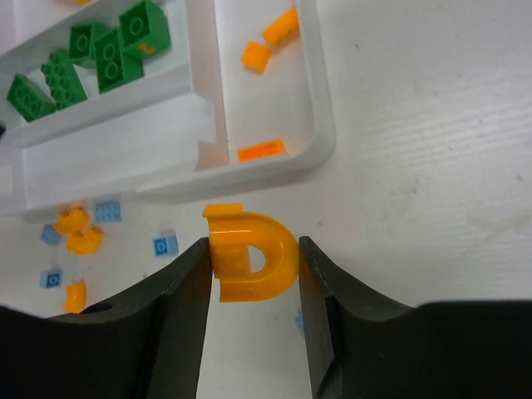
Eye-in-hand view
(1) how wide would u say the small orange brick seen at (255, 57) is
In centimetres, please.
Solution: 2 cm
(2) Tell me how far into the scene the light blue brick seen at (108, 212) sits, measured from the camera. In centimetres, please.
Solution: 30 cm
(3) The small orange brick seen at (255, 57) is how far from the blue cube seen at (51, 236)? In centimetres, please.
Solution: 26 cm
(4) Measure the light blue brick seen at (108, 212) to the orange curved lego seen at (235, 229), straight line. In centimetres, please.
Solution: 21 cm
